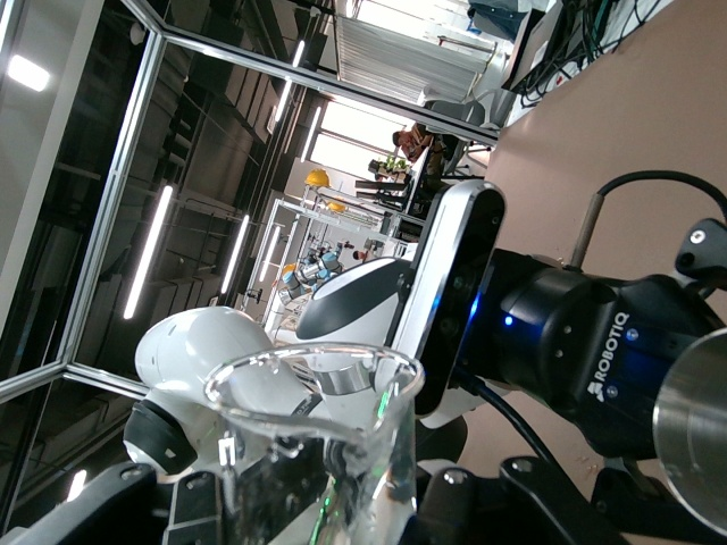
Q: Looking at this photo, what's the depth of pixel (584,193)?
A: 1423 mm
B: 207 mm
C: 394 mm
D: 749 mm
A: D
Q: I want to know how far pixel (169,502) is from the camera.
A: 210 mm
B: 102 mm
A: B
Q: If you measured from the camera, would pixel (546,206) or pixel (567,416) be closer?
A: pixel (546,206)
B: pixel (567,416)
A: B
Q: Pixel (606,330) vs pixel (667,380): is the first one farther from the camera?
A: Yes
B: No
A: A
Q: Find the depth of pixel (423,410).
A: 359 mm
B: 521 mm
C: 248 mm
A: C
